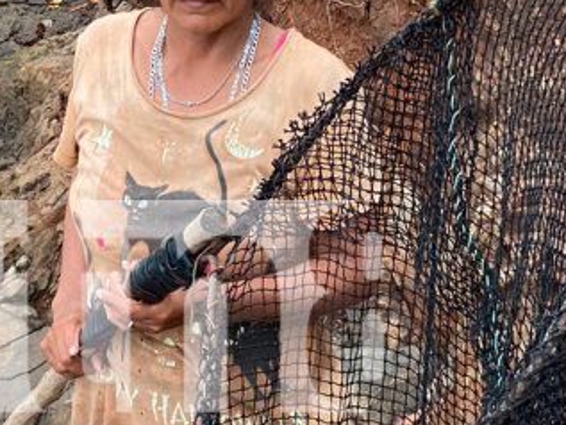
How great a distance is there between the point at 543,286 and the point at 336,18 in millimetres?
2202

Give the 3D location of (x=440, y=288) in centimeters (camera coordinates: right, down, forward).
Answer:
(26, 13, 184)

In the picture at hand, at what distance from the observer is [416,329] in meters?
2.00

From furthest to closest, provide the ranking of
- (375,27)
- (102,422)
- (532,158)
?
(375,27), (102,422), (532,158)

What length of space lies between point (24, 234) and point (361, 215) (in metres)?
2.79

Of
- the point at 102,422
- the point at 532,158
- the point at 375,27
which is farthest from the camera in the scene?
the point at 375,27

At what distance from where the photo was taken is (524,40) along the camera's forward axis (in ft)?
5.44

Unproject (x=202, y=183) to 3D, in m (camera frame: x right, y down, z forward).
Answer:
(-0.13, -0.05, 1.73)

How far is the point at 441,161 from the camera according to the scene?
5.84ft

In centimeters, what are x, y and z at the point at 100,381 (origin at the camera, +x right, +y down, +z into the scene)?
(-31, 29, 192)

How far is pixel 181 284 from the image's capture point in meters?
1.65

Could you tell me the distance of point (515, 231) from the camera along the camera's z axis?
172cm

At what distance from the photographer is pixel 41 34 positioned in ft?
19.5

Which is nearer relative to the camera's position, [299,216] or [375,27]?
[299,216]

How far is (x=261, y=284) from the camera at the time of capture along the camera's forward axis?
174cm

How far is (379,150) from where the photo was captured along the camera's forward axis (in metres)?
1.73

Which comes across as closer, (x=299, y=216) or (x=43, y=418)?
(x=299, y=216)

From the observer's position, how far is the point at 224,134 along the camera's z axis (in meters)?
1.71

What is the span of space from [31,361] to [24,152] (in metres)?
1.57

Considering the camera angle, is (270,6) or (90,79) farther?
(270,6)

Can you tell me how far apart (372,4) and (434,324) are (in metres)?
1.72

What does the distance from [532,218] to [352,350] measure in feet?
1.68

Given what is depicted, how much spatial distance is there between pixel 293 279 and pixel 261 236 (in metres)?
0.11
